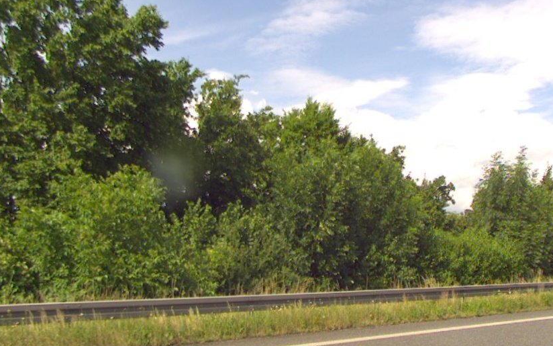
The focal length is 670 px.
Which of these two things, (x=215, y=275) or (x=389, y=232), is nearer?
(x=215, y=275)

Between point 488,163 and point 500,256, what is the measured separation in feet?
17.5

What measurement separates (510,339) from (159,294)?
6.98 meters

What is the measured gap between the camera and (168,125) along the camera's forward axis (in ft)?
71.0

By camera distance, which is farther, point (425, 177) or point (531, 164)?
point (425, 177)

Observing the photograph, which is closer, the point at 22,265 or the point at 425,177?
the point at 22,265

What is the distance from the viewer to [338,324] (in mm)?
13999

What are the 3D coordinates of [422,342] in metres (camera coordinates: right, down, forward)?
(2.54, 2.84, 11.47)

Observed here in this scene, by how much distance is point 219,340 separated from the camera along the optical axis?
11573 millimetres

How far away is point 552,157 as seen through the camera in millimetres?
38505

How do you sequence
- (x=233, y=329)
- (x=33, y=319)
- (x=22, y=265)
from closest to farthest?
1. (x=33, y=319)
2. (x=233, y=329)
3. (x=22, y=265)

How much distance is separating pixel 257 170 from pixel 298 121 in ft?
17.7

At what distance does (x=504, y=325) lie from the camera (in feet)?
47.7

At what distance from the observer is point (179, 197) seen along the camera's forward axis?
70.2ft

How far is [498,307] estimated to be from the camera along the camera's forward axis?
18669 mm

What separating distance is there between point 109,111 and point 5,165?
386cm

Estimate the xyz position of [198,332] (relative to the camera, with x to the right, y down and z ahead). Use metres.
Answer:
(-1.41, 2.77, 11.76)

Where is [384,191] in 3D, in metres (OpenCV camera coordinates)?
(3.63, 0.62, 22.86)

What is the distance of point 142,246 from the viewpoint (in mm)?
14316

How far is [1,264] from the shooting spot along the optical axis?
42.4 feet

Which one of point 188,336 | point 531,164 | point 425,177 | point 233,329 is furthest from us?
point 425,177

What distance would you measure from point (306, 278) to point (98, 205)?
7.23 meters

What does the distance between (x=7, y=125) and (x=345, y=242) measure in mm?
10433
